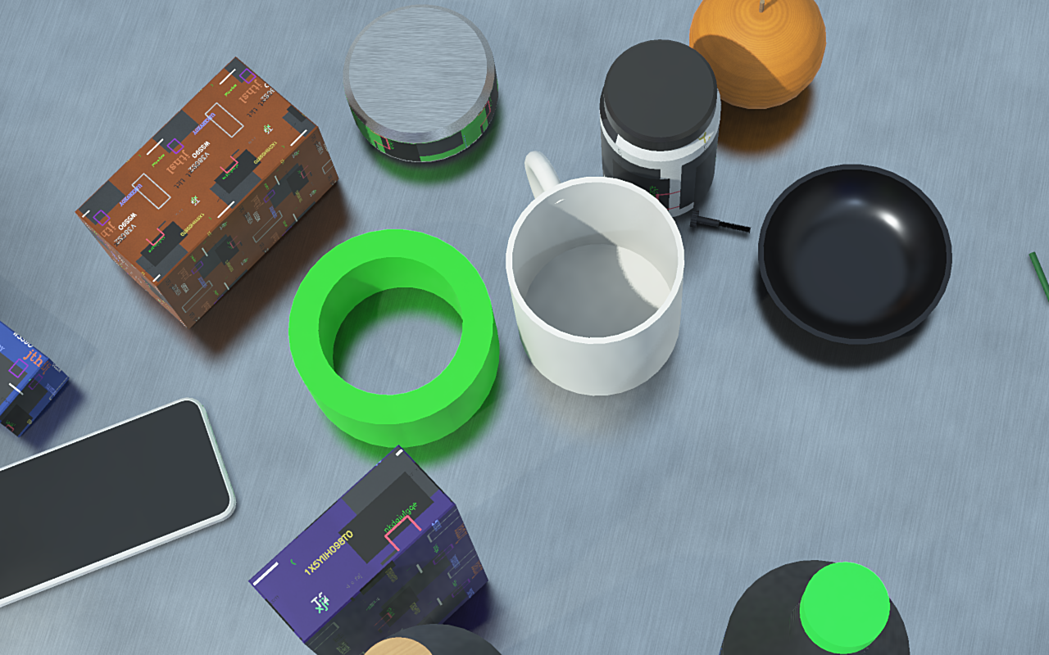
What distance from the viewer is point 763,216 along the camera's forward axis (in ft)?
3.332

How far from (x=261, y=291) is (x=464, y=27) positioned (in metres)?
0.186

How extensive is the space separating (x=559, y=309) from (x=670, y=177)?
100 millimetres

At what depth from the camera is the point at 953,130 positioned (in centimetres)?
102.5

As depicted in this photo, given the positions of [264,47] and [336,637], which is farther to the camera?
[264,47]

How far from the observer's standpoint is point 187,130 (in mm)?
972

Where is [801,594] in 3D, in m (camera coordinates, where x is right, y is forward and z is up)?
(0.108, 0.717, -0.105)

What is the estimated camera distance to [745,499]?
38.05 inches

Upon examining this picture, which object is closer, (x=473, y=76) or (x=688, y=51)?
(x=688, y=51)

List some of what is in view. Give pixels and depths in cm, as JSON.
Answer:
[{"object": "box", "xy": [374, 562], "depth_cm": 78.2}, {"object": "can", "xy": [421, 83], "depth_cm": 101.5}]

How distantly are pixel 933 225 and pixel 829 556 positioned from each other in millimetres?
187

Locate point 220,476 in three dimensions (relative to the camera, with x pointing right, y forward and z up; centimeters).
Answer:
(-16.2, 97.9, -8.0)

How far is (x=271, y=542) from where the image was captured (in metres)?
0.975

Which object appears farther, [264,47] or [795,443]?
[264,47]

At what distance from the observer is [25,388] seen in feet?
3.190

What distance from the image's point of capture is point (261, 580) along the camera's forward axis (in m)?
0.783

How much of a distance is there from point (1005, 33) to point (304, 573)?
1.721ft

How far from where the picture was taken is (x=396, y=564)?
790 mm
